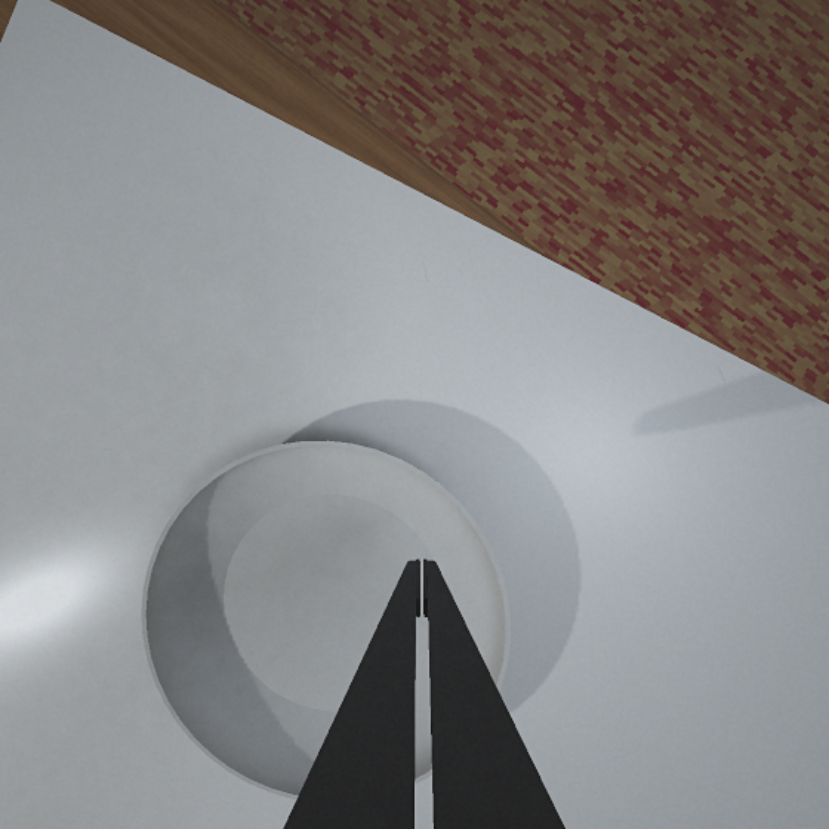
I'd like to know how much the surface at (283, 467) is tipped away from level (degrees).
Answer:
approximately 31°
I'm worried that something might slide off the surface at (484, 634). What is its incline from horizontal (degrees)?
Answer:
approximately 33°
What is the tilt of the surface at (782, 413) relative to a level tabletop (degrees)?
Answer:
approximately 0°
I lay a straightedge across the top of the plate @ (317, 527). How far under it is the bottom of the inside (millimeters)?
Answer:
approximately 15 mm
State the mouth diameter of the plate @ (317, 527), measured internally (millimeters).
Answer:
approximately 134 mm
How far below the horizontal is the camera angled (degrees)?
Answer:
approximately 86°
